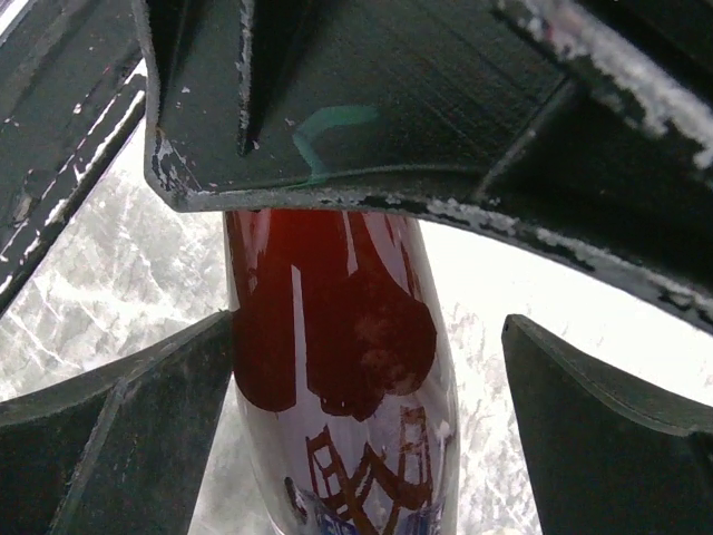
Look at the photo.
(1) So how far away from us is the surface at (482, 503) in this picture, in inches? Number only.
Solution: 11.3
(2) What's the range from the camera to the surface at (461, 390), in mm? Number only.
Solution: 286
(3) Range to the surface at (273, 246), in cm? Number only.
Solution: 11.3
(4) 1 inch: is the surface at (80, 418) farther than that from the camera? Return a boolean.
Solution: True
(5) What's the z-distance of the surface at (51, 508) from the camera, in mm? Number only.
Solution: 72
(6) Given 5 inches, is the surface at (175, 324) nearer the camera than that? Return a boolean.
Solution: False
